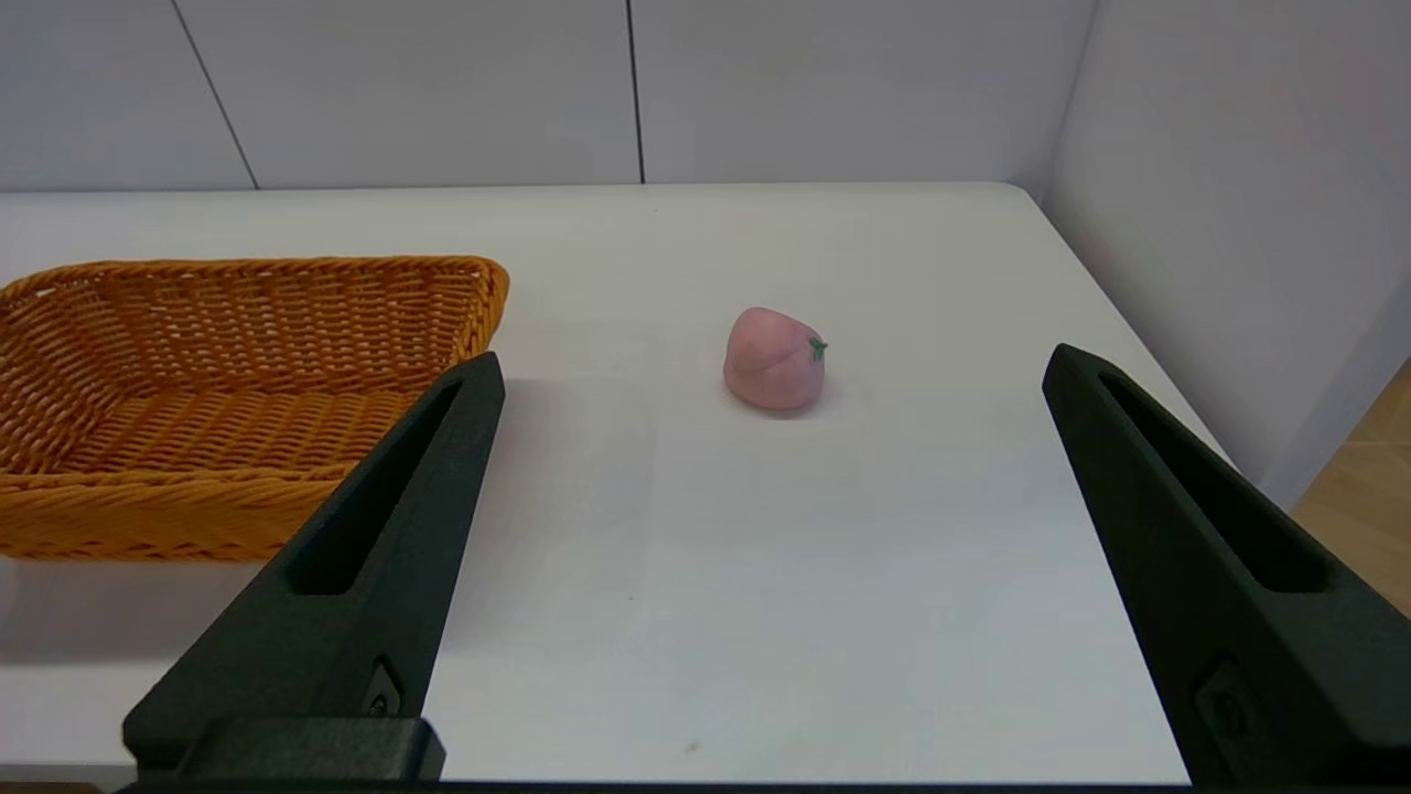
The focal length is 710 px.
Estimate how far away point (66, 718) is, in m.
0.27
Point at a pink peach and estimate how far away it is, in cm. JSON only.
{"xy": [776, 361], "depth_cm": 37.5}
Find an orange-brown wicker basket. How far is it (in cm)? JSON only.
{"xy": [230, 386], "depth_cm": 42.0}
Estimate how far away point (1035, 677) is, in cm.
27.0
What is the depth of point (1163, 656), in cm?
8.9
